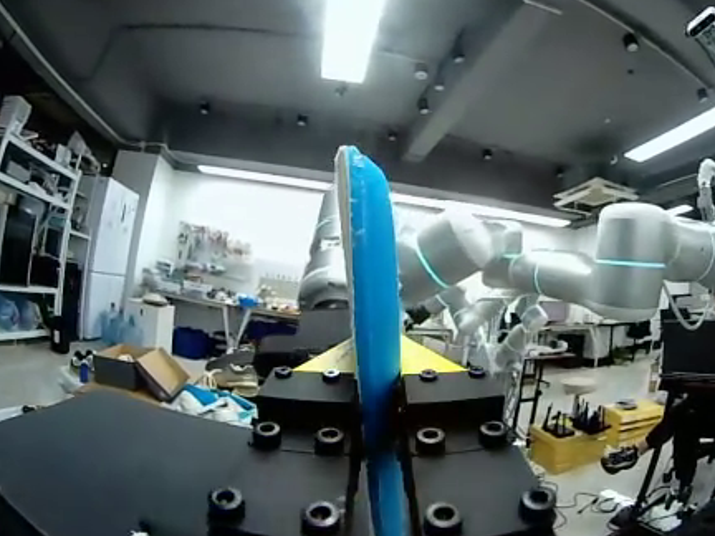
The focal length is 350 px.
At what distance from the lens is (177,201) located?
4714 millimetres

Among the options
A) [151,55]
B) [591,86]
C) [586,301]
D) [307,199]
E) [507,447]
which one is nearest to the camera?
[507,447]

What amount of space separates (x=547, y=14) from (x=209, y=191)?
15.577 feet

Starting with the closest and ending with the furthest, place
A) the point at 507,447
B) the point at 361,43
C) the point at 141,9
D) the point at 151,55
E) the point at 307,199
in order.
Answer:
the point at 507,447, the point at 361,43, the point at 141,9, the point at 151,55, the point at 307,199

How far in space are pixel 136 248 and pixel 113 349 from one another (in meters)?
3.259

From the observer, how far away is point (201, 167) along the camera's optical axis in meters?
4.759

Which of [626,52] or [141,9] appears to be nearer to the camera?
[626,52]

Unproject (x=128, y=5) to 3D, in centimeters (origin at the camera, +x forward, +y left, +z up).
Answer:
(220.8, 243.7, 248.0)

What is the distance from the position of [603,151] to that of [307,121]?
14.019ft

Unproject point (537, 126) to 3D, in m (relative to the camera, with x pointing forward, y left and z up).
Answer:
(3.745, -2.278, 1.735)

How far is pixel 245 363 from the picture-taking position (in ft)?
4.573

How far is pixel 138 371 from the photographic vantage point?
1.207m

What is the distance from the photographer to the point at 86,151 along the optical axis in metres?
2.767

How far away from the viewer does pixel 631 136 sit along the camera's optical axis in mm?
3333

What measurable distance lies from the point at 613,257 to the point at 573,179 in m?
5.241

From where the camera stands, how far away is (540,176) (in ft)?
15.965

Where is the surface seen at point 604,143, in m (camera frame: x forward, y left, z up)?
(3.663, -3.368, 1.577)

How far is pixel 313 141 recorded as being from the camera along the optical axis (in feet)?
14.882

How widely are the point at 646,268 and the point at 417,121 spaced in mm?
3903

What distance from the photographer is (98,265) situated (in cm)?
322.9

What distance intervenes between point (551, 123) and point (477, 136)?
1.072 meters

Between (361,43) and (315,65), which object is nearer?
(361,43)

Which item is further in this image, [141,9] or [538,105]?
[538,105]
